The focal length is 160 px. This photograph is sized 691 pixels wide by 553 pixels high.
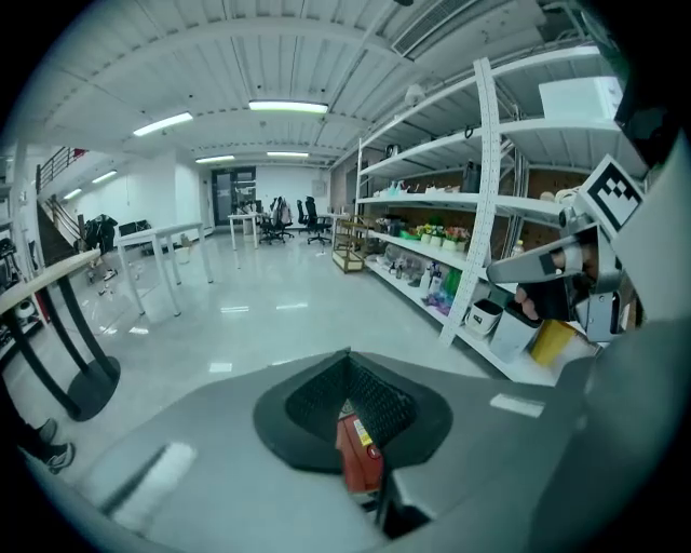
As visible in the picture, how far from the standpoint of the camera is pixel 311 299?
5.093ft

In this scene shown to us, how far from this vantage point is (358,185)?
2.290 metres

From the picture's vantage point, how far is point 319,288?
177.1cm

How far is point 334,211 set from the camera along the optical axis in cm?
552.9

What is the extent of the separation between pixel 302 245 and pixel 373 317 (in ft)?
9.556

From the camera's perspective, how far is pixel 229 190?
4.851 meters

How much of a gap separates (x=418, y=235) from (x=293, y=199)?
200.57 inches

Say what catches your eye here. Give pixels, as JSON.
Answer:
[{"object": "red vacuum", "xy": [360, 454]}]

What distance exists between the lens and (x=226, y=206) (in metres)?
4.992

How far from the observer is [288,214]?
12.597 ft

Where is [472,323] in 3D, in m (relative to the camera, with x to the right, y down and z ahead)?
(0.786, 0.302, 0.818)

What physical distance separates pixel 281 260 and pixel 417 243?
2127 mm

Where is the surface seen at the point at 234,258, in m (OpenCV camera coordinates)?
(-1.981, -0.283, 2.631)

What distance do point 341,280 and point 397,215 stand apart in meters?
1.265

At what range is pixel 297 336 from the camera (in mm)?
1079

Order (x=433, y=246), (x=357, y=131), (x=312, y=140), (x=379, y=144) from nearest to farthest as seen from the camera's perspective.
(x=433, y=246) < (x=379, y=144) < (x=357, y=131) < (x=312, y=140)

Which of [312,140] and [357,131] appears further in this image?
[312,140]
